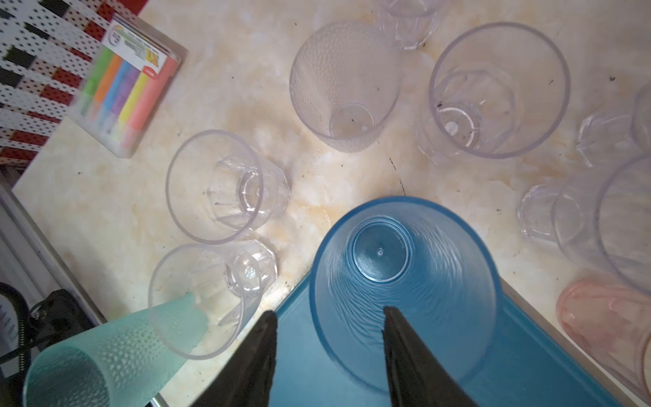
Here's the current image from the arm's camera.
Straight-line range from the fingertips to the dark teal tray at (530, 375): 9.6 inches.
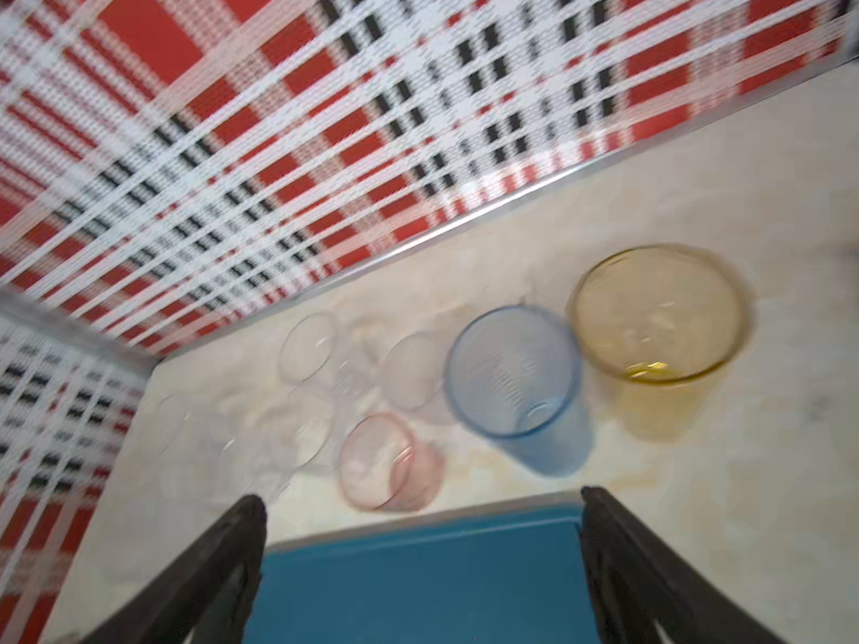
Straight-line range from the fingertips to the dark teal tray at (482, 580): 9.7 inches.
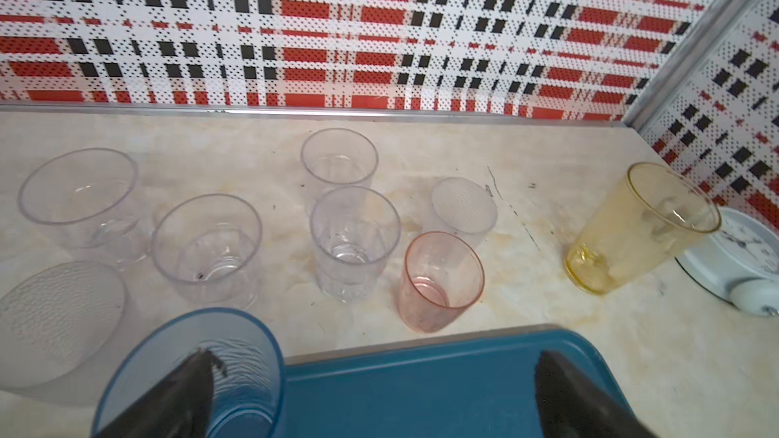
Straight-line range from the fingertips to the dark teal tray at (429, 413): 9.8 inches.
